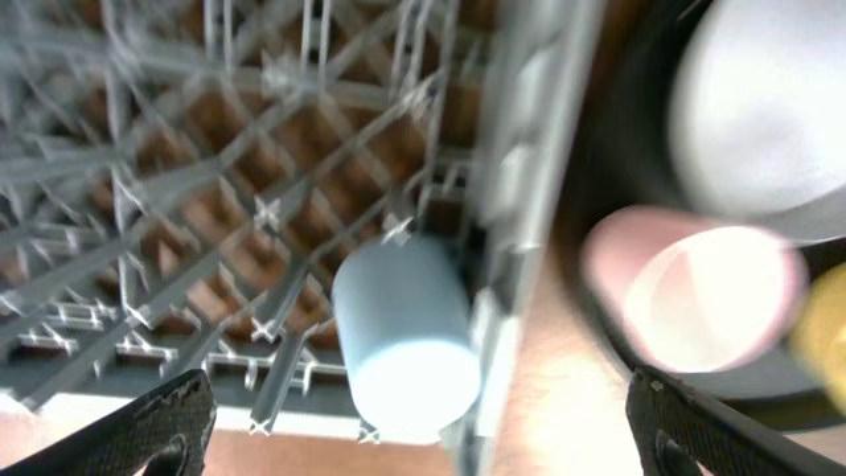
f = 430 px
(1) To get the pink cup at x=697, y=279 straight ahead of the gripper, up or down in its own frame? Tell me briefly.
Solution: It's down in the gripper's frame.
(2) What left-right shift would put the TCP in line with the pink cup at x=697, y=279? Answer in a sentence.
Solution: The lateral offset of the pink cup at x=697, y=279 from the gripper fingertips is 13.3 cm to the right.
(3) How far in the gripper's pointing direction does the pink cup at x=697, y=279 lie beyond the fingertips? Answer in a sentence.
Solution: The gripper's remaining advance to be level with the pink cup at x=697, y=279 is 10.6 cm.
